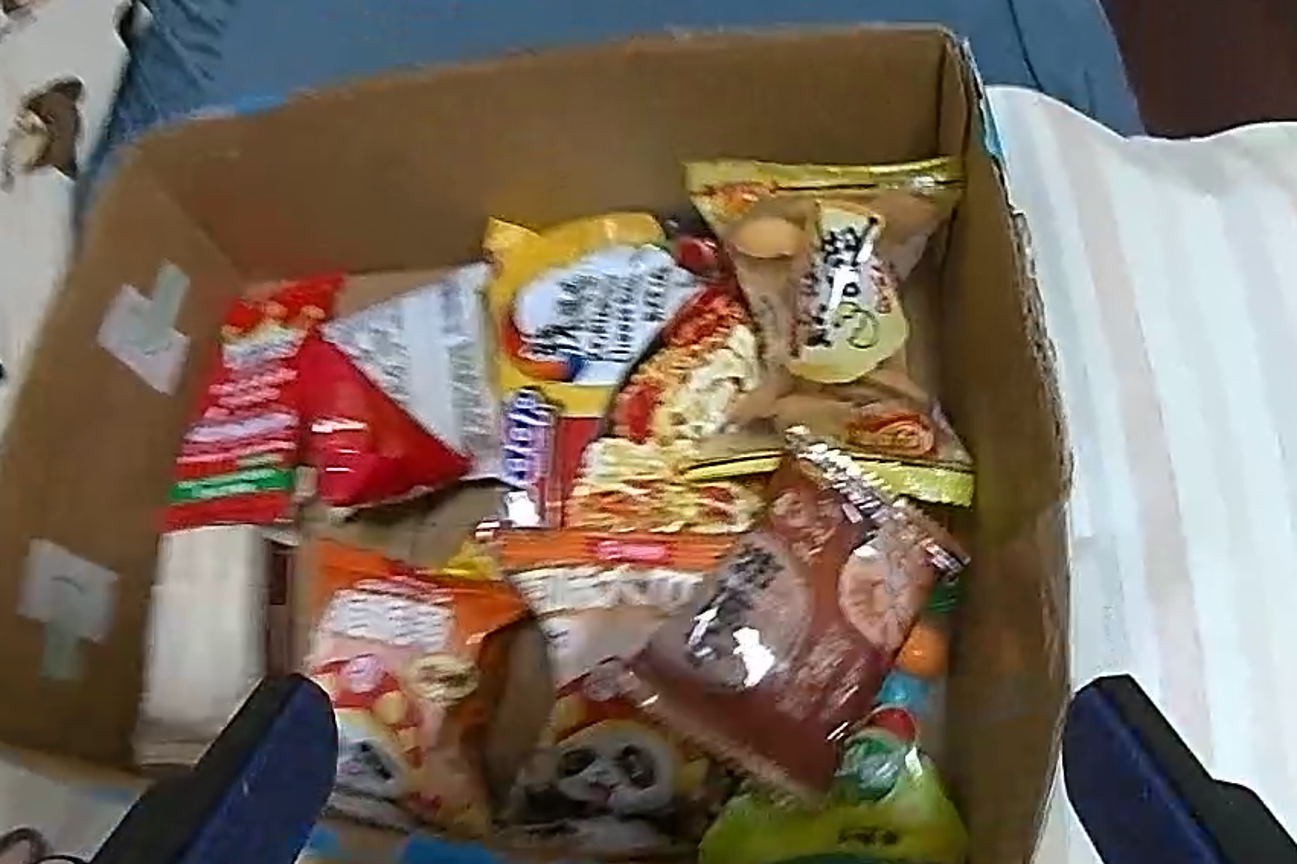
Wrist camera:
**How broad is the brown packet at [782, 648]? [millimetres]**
about 56 mm

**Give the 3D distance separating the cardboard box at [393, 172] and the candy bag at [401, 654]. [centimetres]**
about 18.9 cm

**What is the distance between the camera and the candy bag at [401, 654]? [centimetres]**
about 28.6 cm

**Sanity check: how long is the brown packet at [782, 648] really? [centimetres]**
about 8.9 cm

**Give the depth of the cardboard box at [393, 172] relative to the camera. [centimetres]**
about 35.5 cm

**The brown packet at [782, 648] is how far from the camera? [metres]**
about 0.251 m

